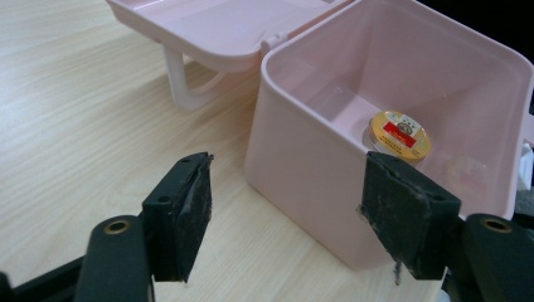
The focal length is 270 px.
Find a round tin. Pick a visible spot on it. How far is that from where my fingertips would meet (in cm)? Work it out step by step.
Where the fingertips would meet: at (290, 169), depth ≈ 11.4 cm
Round tin: at (399, 137), depth ≈ 30.1 cm
Ahead = object depth − fingertip depth = 30.1 − 11.4 = 18.7 cm
Right of the fingertips ≈ 13.7 cm
Down from the fingertips ≈ -2.2 cm
Straight-line distance = √(ahead² + right² + down²) = √(18.7² + 13.7² + (-2.2)²) = 23.3 cm
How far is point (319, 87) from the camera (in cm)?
30.7
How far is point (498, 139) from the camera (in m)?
0.227
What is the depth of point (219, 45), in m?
0.223
